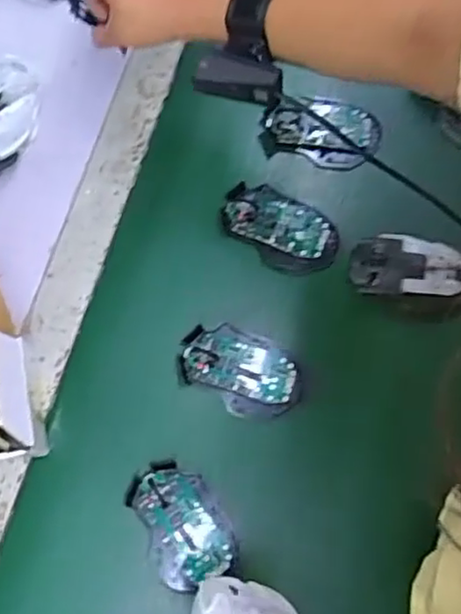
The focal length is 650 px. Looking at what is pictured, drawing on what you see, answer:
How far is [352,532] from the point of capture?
0.774 meters

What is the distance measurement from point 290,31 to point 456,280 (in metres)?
0.272

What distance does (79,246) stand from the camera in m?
0.629

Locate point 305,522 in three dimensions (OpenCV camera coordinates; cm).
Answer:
(8.1, 24.6, 77.1)

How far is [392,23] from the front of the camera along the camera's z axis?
18.02 inches

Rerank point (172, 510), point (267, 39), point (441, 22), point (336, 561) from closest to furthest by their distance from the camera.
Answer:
point (441, 22), point (267, 39), point (172, 510), point (336, 561)

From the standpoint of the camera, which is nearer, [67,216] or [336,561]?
[67,216]

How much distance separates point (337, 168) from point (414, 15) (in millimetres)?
233

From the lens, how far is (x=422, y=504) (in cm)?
78.2

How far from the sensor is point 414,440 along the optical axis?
0.786 meters

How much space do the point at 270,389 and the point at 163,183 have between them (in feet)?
1.065

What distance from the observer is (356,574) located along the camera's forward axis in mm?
760

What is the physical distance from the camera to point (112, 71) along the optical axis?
68.7 centimetres

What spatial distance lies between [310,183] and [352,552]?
1.355ft

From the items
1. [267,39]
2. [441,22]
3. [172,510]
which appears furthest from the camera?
[172,510]

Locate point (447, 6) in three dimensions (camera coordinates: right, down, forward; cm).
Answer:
(13.4, -19.1, 43.8)

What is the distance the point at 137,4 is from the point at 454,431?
0.566 m

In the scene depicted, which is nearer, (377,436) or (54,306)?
(54,306)

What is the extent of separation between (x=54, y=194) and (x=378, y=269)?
326mm

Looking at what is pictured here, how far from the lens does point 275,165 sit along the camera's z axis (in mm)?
680

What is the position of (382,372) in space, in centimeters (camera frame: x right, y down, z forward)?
(16.7, 7.4, 77.9)

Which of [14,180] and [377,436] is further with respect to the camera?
[377,436]

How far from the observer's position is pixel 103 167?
2.139 feet
